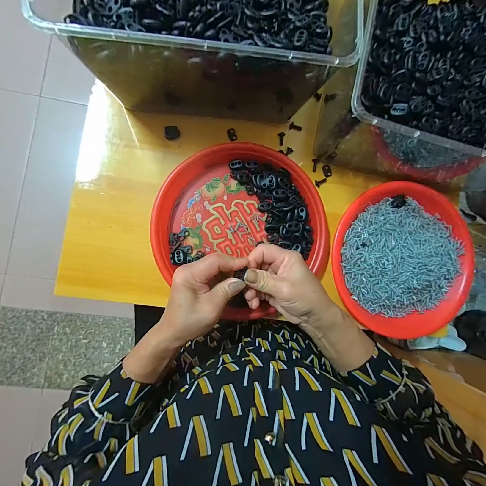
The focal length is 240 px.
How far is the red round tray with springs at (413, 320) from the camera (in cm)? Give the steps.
Endpoints: (402, 181), (402, 339)
Physical size ≈ 23.5 cm
Size in pixels = 339 − 181 = 158 px
Depth = focal length × physical size / size in pixels = 240 × 23.5 / 158 = 35.7 cm
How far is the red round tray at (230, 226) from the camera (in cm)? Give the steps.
Endpoints: (150, 234), (329, 234)
Physical size ≈ 25.5 cm
Size in pixels = 329 − 150 = 179 px
Depth = focal length × physical size / size in pixels = 240 × 25.5 / 179 = 34.2 cm
